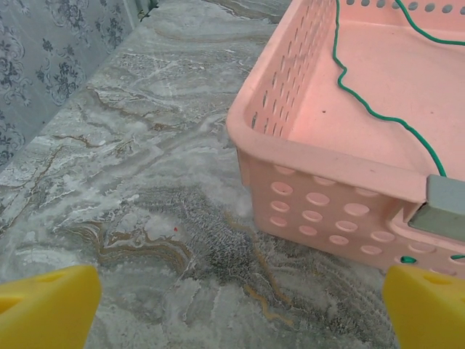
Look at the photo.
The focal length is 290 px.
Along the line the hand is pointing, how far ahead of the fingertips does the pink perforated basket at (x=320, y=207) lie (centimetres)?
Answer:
2.8 centimeters
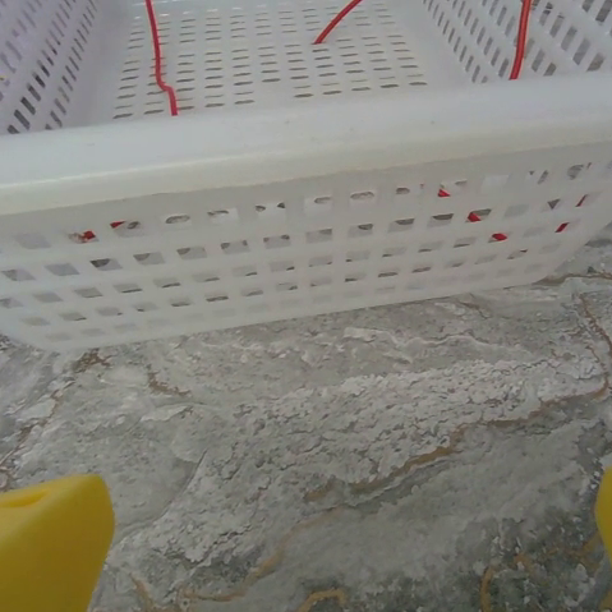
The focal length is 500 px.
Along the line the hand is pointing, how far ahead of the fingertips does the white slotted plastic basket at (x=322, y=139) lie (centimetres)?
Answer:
1.5 centimeters
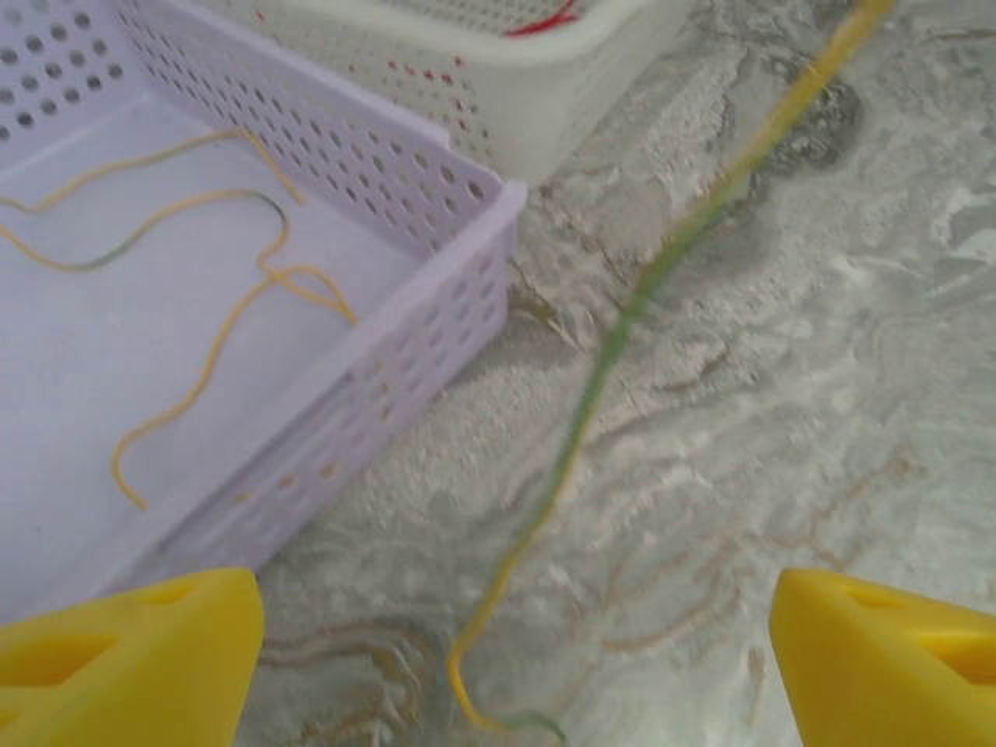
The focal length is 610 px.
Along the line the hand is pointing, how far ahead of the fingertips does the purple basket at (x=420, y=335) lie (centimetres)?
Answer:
13.1 centimeters
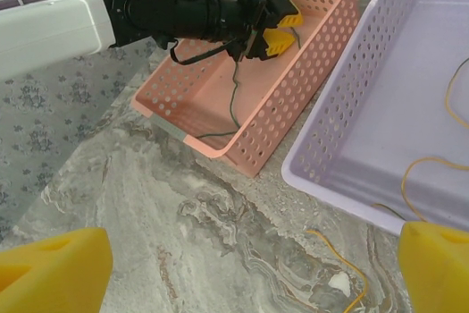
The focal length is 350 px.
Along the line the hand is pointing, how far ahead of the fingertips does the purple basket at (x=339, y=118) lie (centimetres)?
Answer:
26.7 centimeters
